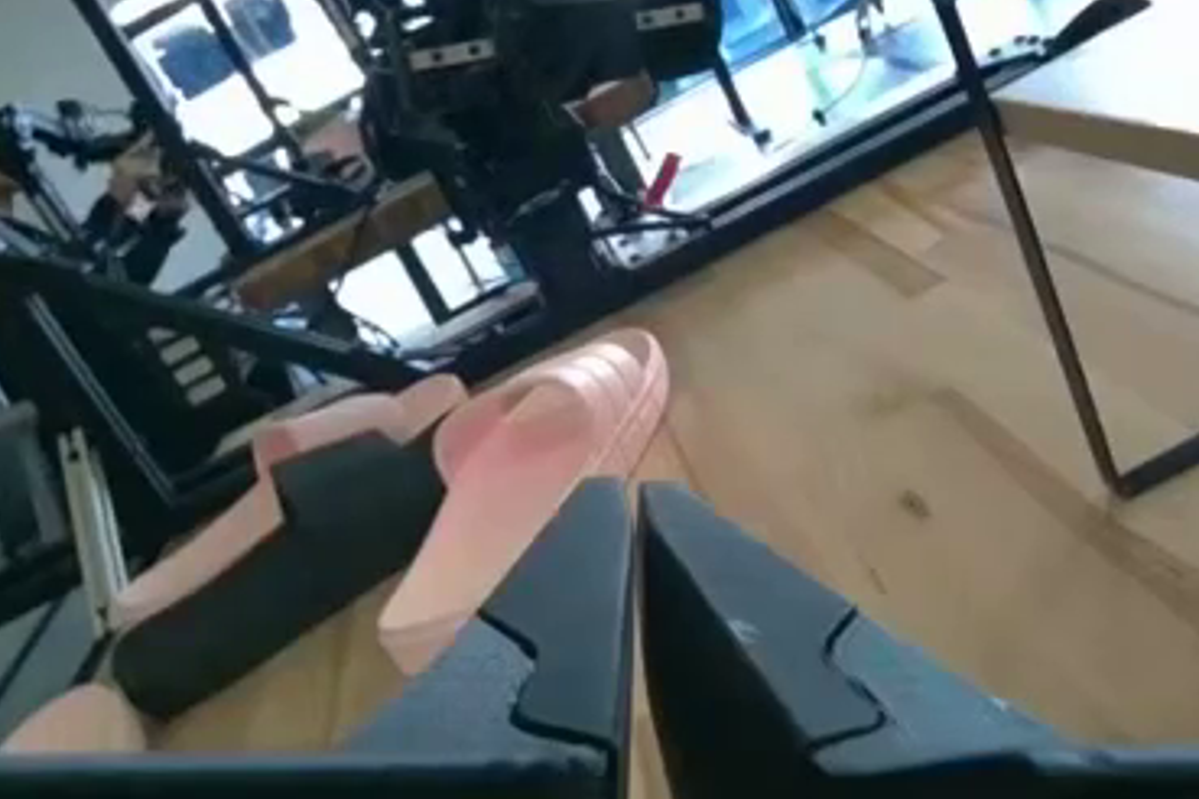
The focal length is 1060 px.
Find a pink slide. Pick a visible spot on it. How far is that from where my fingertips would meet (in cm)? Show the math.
Where the fingertips would meet: pixel (659, 525), depth ≈ 10.9 cm
Pink slide: pixel (554, 427), depth ≈ 53.1 cm
Forward = object depth - fingertip depth = 53.1 - 10.9 = 42.2 cm
Right of the fingertips ≈ -1.2 cm
Down from the fingertips ≈ 2.3 cm
Straight-line distance = √(forward² + right² + down²) = √(42.2² + (-1.2)² + 2.3²) = 42.3 cm
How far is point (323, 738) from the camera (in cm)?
45.3
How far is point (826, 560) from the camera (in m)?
0.393
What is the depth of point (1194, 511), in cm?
32.9
